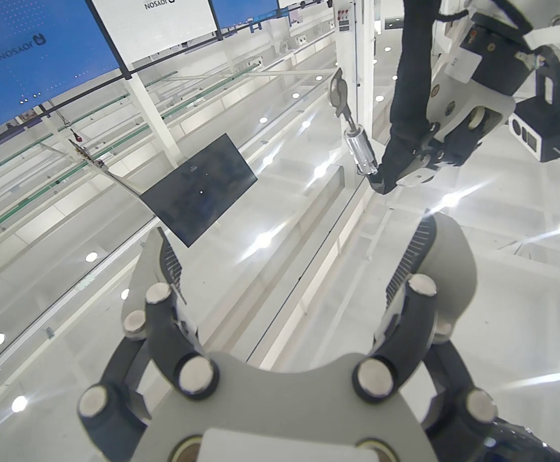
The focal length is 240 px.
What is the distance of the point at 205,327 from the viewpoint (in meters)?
4.679

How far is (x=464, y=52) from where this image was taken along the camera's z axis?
0.161 meters

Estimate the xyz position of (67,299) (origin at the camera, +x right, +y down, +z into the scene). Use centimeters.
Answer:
(-299.8, 98.7, 335.2)

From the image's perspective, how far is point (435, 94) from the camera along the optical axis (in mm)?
189

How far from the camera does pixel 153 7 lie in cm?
223.0

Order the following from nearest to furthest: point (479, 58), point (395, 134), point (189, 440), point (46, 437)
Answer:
point (189, 440) → point (479, 58) → point (395, 134) → point (46, 437)

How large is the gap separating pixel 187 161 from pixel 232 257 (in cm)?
301.7

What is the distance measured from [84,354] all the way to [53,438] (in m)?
1.264

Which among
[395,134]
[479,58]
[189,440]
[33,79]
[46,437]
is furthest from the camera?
[46,437]

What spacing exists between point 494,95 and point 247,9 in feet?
13.747

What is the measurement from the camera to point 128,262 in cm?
381.7

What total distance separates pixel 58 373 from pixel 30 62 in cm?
465.0

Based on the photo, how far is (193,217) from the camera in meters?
2.989

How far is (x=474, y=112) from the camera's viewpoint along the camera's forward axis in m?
0.175

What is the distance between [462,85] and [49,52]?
3104 mm

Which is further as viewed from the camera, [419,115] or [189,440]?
[419,115]

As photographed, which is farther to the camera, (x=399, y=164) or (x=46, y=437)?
(x=46, y=437)

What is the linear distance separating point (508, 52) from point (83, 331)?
5784 millimetres

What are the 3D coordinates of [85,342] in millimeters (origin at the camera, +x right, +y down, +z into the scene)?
(-3377, 1956, 4150)

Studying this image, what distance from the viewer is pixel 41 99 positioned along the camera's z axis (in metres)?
1.945

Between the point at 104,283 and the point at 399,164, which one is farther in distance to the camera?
the point at 104,283

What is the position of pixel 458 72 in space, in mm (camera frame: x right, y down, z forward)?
(137, -120, 170)

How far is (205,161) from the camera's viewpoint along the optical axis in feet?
9.953
